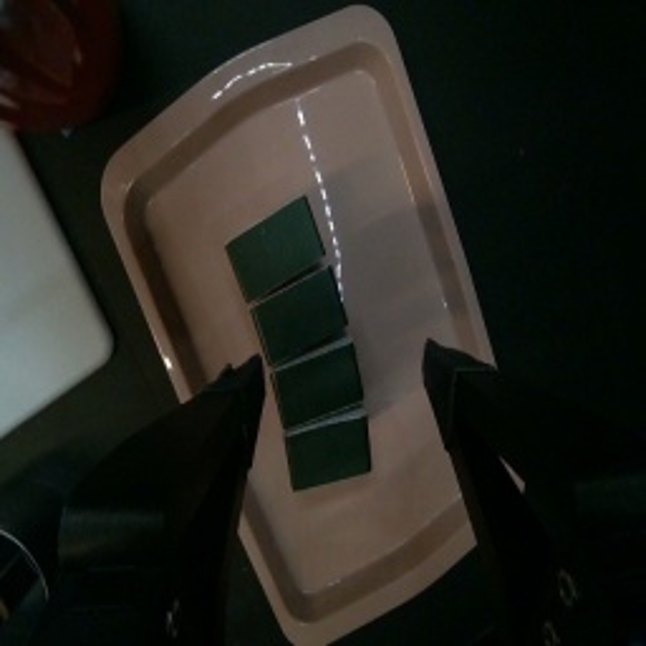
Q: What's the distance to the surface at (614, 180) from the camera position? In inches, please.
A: 8.4 inches or so.
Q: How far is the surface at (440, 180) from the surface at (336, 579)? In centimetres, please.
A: Roughly 16.7 centimetres in a straight line.
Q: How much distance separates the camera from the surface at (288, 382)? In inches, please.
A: Close to 6.7 inches.
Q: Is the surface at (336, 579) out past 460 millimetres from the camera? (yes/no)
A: No
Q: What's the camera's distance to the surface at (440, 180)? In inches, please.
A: It's roughly 7.5 inches from the lens.
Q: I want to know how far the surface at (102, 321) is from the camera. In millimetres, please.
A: Maybe 187 millimetres.
